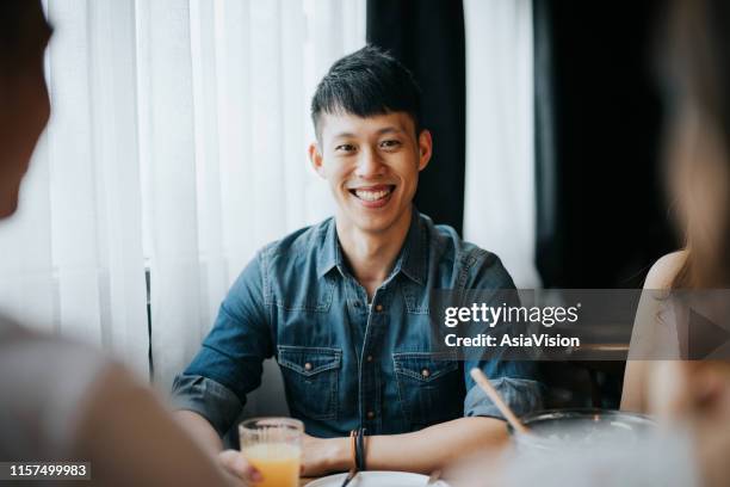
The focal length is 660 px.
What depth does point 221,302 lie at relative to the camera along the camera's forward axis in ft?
3.38

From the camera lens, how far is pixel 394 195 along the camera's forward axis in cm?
103

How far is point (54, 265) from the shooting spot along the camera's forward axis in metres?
0.88

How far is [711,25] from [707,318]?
0.40m

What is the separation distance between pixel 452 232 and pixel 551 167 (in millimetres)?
181

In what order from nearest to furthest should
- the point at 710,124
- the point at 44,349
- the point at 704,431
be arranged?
1. the point at 44,349
2. the point at 704,431
3. the point at 710,124

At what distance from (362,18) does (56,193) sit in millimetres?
503

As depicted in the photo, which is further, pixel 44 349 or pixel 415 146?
pixel 415 146

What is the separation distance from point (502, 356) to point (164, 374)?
1.60ft

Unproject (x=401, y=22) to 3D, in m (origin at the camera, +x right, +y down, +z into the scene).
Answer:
(0.06, -0.34, 1.01)

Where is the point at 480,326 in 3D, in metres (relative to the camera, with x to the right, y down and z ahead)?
(0.16, 0.12, 0.93)

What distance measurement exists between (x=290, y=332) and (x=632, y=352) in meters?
0.50

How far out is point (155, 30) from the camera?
0.94 meters

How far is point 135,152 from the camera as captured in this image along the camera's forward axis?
0.94 meters

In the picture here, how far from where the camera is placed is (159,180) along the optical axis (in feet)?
3.14

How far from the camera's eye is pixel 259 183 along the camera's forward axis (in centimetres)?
102

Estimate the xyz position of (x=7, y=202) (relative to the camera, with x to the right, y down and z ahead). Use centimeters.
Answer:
(-26, -3, 47)

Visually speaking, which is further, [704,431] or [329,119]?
[329,119]

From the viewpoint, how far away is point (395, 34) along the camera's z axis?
3.33 ft

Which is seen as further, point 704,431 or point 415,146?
point 415,146

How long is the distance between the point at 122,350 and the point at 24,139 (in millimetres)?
533

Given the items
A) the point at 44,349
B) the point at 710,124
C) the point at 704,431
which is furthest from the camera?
the point at 710,124

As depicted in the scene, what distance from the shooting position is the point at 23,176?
49 cm
